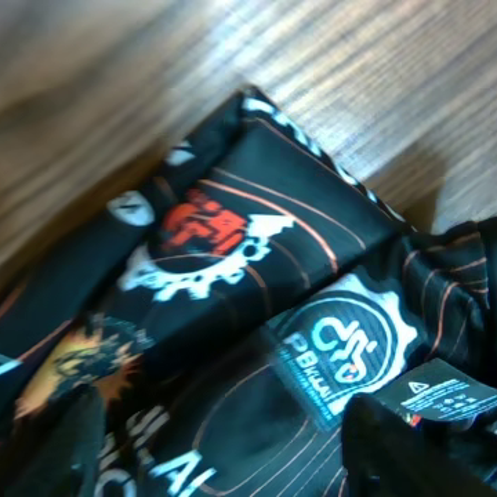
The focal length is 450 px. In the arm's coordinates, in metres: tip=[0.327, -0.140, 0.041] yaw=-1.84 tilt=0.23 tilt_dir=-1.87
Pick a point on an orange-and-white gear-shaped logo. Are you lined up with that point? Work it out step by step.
Orange-and-white gear-shaped logo: pixel (227, 236)
Spot straight below the gripper: (193, 310)
Error right in the picture: about 0.009 m
Error up in the picture: about 0.023 m
Picture right, in the arm's axes = (cos(yaw), sin(yaw)) = (cos(-1.84), sin(-1.84)) = (-0.266, -0.964)
Picture up, in the arm's axes = (-sin(yaw), cos(yaw)) = (0.964, -0.266)
Move = error right * picture right + error up * picture up = 0.009 * (-0.266, -0.964) + 0.023 * (0.964, -0.266) = (0.020, -0.015) m
Goal = tip + move = (0.327, -0.140) + (0.020, -0.015) = (0.347, -0.155) m
Distance to move = sqrt(0.020^2 + (-0.015)^2) = 0.025 m
Lined up (within 0.02 m)? 0.025 >= 0.02, so no
